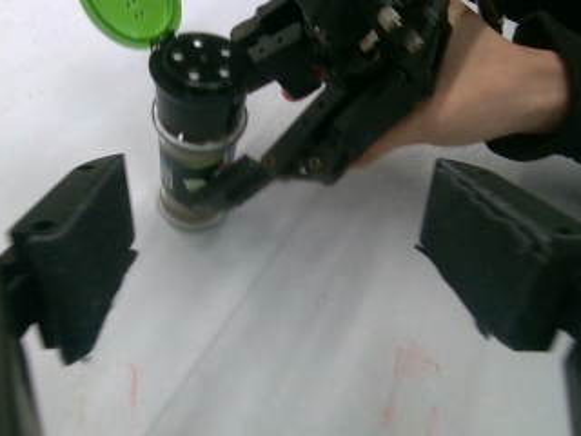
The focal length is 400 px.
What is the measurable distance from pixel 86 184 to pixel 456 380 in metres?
0.217

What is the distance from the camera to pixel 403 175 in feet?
0.955

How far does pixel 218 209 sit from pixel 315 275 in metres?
0.072

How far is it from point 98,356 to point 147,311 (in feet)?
0.102

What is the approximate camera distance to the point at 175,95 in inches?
5.58

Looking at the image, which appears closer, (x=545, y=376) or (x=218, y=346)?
(x=218, y=346)

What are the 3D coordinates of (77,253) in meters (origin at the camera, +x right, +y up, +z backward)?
(-0.041, -0.007, -0.073)

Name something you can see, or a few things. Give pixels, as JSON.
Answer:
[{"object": "small glass spice jar", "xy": [198, 117]}]

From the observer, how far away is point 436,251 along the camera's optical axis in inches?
4.07

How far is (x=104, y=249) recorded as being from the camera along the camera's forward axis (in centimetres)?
8.4

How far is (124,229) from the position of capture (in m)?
0.094

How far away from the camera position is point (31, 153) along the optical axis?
226 millimetres

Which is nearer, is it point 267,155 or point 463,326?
point 267,155

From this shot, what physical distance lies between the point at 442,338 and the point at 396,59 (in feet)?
0.520

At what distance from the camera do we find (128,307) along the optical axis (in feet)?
0.645

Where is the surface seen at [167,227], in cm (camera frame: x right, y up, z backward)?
(-7.2, -0.6, -22.5)

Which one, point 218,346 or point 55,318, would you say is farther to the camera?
point 218,346

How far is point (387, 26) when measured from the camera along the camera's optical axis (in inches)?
5.63
